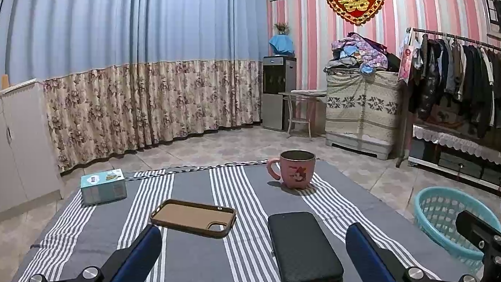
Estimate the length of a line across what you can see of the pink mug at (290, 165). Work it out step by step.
Actual size ≈ 9.2 cm
Opposite edges: (288, 188), (292, 149)
Apparent size = sqrt((292 - 288)^2 + (188 - 149)^2) = 39 px
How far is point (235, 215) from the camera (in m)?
0.389
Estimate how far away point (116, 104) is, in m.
1.957
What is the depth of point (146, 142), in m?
2.322
